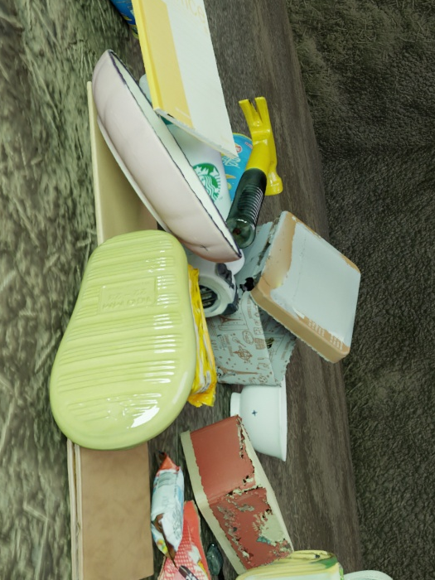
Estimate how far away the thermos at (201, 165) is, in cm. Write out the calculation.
Opposite edges: (146, 75), (240, 269)
Real size parallel to the image plane ≈ 21.5 cm
Size in the image = √((240 − 146)² + (269 − 75)²) = 216 px
Focal length ≈ 760 px
Distance = focal length × real size / size in the image = 760 × 21.5 / 216 = 75.6 cm
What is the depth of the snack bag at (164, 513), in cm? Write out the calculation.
Opposite edges: (170, 458), (165, 556)
Real size parallel to the image plane ≈ 7.8 cm
Size in the image = √((170 − 165)² + (556 − 458)²) = 98 px
Distance = focal length × real size / size in the image = 760 × 7.8 / 98 = 60.5 cm
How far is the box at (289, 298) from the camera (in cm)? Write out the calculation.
Opposite edges: (282, 211), (281, 383)
Real size parallel to the image plane ≈ 20.4 cm
Size in the image = √((282 − 281)² + (383 − 211)²) = 172 px
Distance = focal length × real size / size in the image = 760 × 20.4 / 172 = 90.1 cm
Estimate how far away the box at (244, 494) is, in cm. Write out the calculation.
Opposite edges: (206, 426), (261, 564)
Real size parallel to the image plane ≈ 14.7 cm
Size in the image = √((261 − 206)² + (564 − 426)²) = 149 px
Distance = focal length × real size / size in the image = 760 × 14.7 / 149 = 75.0 cm
